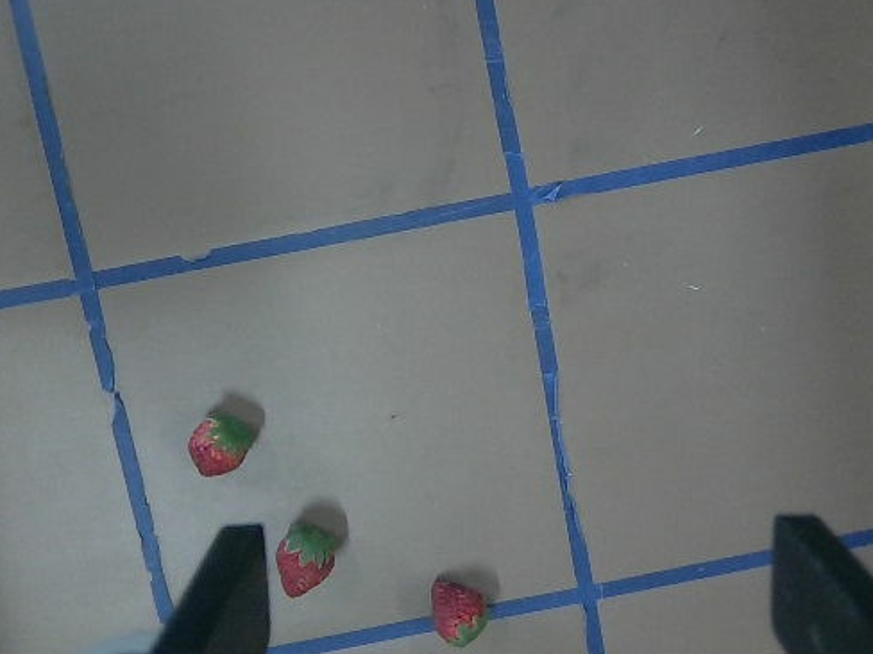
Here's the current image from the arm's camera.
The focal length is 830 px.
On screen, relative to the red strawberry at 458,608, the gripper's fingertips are higher.
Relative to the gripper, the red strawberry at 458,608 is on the left.
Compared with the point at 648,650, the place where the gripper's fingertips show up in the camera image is higher.
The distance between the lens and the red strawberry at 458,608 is 46 cm.
